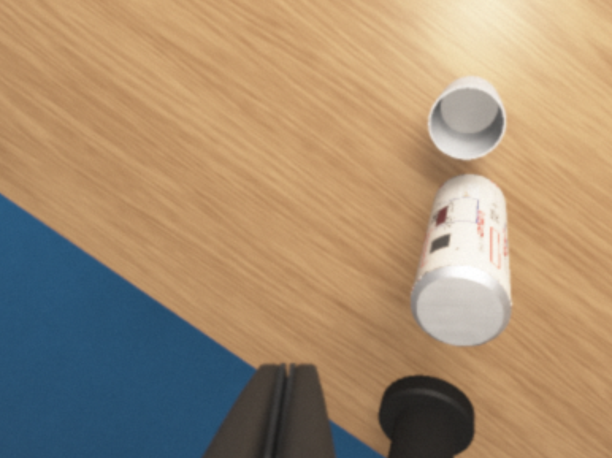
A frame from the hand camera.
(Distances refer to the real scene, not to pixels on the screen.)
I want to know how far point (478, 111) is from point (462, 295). 15 cm
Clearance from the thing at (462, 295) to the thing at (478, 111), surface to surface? 3 cm
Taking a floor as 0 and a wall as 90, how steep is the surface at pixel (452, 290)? 0 degrees
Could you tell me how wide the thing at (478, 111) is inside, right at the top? 4 cm
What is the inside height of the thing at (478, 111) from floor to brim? 4 cm
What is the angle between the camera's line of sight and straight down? 35 degrees
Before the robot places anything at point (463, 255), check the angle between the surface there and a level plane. 90 degrees
